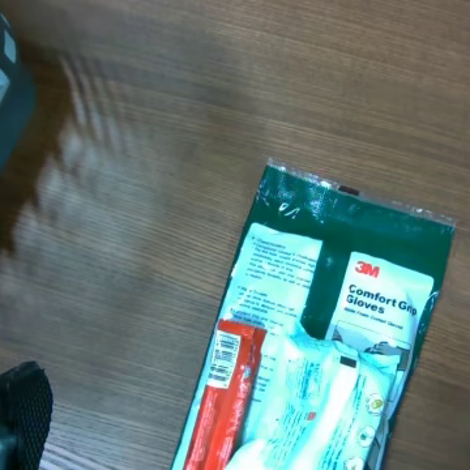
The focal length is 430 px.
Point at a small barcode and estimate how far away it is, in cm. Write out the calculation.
Location: (226, 345)
Opposite edges: (218, 386), (229, 334)
Size in the image = sqrt((229 - 218)^2 + (386 - 334)^2) = 53 px
Physical size: about 3.2 cm
Distance = focal length * physical size / size in the image = 430 * 3.2 / 53 = 26.0 cm
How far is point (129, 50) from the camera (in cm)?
32.0
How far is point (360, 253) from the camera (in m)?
0.29
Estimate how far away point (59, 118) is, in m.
0.31
